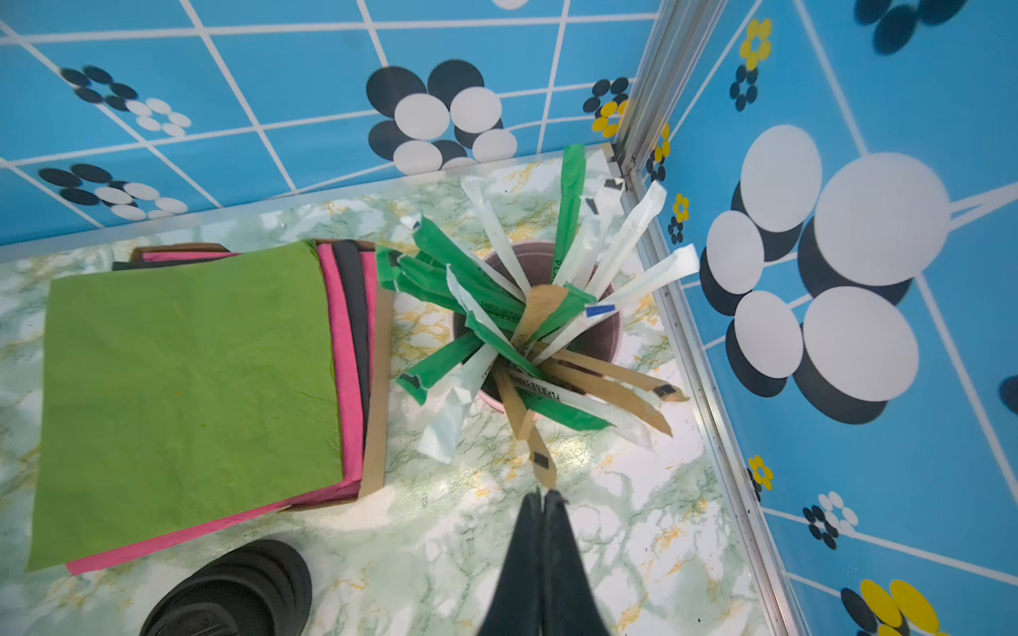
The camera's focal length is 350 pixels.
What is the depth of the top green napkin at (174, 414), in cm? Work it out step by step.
Physical size ~ 19.7 cm
Opposite edges: (153, 269), (191, 526)
Size in the image = sqrt((191 - 153)**2 + (526 - 269)**2) = 260 px
Distance = focal length * physical size / size in the image = 350 * 19.7 / 260 = 26.5 cm
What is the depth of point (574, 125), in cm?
43.4
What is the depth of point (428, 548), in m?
0.311
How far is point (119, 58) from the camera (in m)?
0.265
